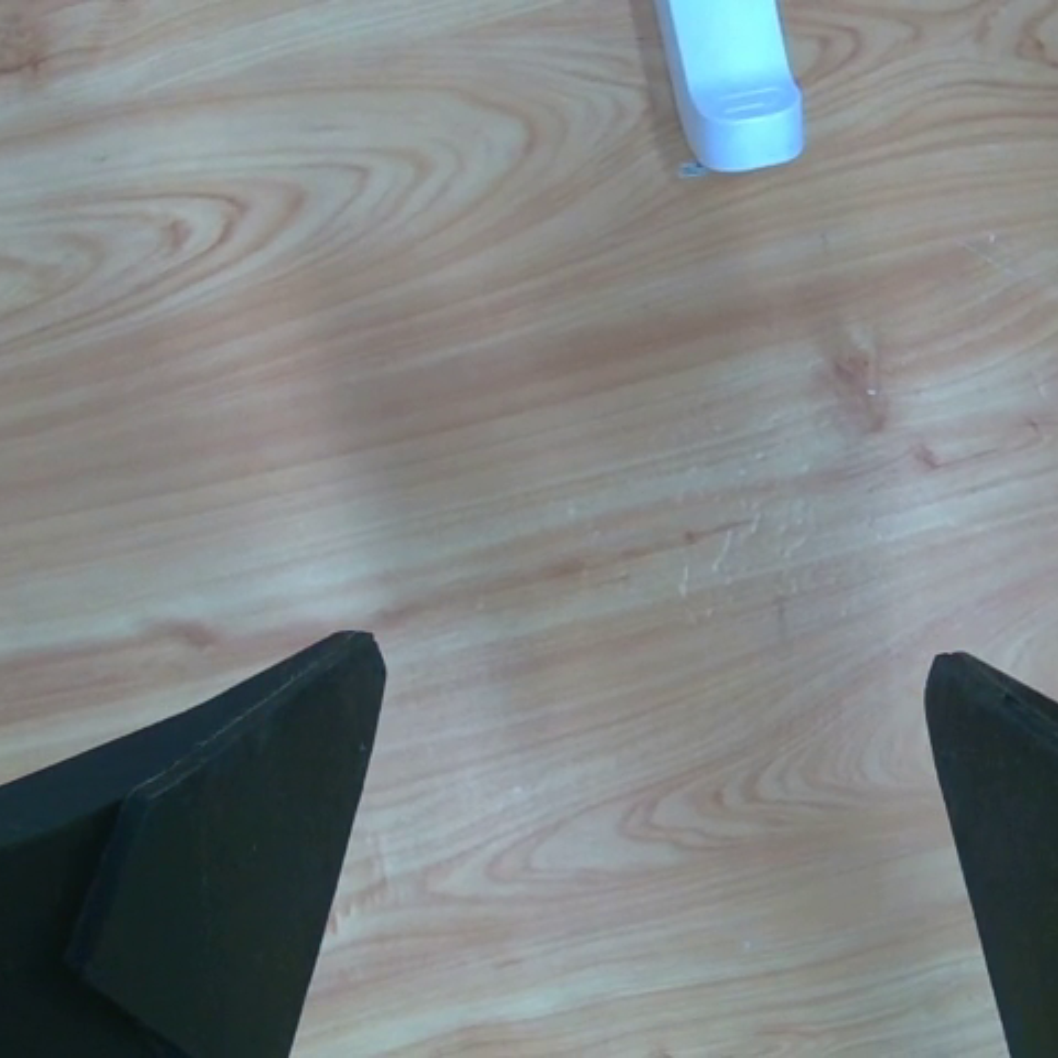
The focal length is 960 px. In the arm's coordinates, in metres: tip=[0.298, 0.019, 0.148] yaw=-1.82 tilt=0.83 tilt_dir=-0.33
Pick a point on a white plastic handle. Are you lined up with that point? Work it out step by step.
White plastic handle: pixel (721, 126)
Going straight down, the gripper lands at: (615, 578)
Offset right in the picture ≈ 0.026 m
Offset up in the picture ≈ 0.122 m
Picture right, in the arm's axes = (cos(yaw), sin(yaw)) = (cos(-1.82), sin(-1.82)) = (-0.247, -0.969)
Picture up, in the arm's axes = (-sin(yaw), cos(yaw)) = (0.969, -0.247)
Move = offset right × picture right + offset up × picture up = 0.026 × (-0.247, -0.969) + 0.122 × (0.969, -0.247) = (0.112, -0.055) m
New position = tip + move = (0.298, 0.019) + (0.112, -0.055) = (0.410, -0.036) m
Length of the move = √(0.112² + (-0.055)²) = 0.125 m
Lined up (within 0.02 m)? 0.125 ≥ 0.02, so no
